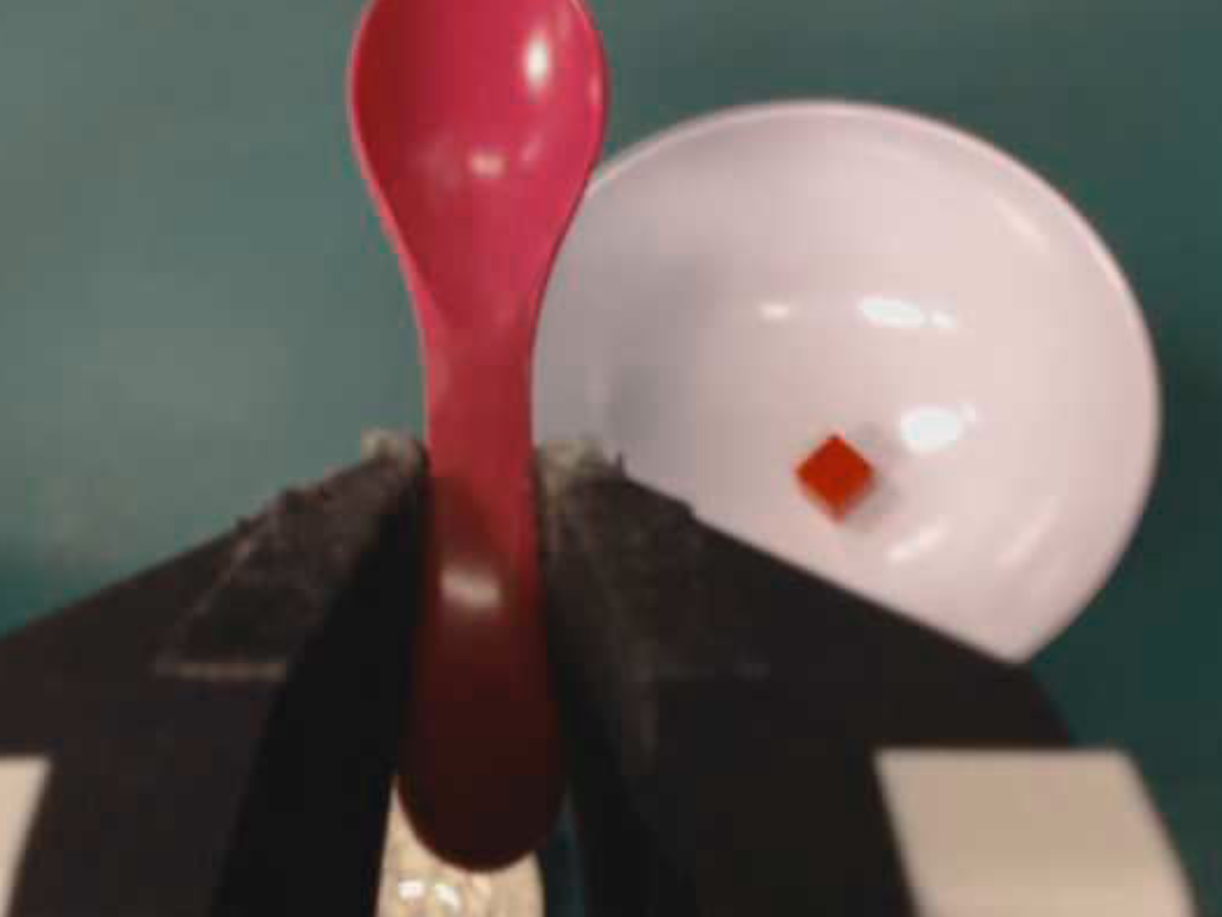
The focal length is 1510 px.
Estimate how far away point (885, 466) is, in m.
0.391
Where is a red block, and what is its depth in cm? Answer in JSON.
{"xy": [839, 475], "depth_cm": 38.9}
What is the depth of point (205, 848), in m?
0.076
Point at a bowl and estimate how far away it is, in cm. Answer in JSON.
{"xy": [1069, 310], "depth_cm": 35.2}
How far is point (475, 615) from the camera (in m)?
0.138
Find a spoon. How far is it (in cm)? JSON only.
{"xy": [475, 103], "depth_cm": 16.7}
